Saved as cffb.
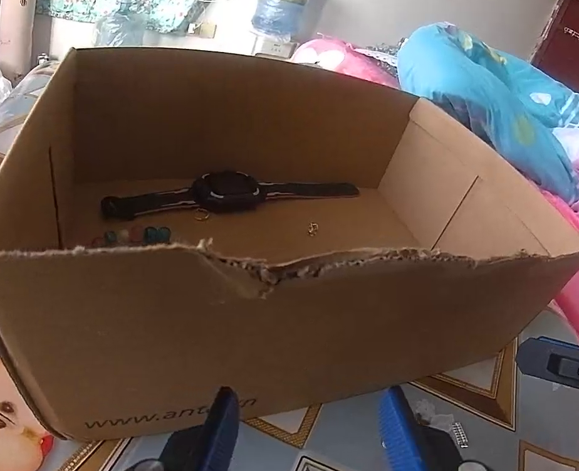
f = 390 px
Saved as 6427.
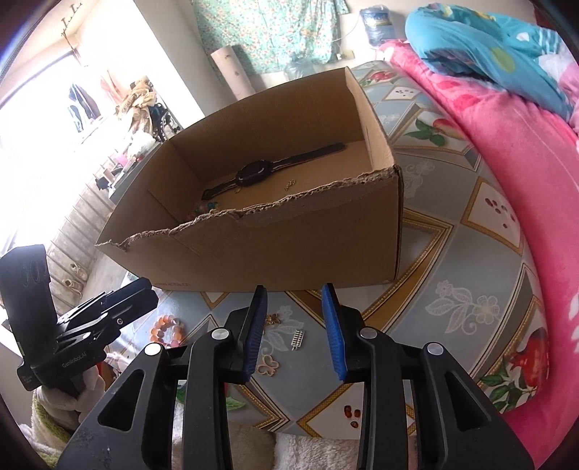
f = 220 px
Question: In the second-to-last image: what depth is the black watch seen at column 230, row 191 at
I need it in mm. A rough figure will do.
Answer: 271

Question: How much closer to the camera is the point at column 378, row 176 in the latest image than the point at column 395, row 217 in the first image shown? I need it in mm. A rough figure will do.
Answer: 253

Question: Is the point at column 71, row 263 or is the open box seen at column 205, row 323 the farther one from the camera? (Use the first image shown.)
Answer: open box seen at column 205, row 323

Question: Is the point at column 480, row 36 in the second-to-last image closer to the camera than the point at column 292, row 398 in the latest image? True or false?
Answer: false

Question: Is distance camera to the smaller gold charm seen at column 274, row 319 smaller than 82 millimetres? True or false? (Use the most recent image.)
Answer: false

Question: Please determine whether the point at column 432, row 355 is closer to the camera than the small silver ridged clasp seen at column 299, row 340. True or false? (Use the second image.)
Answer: true

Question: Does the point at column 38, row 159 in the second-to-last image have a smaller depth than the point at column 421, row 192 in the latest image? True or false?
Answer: true

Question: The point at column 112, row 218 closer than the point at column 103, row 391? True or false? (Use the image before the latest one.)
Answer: false

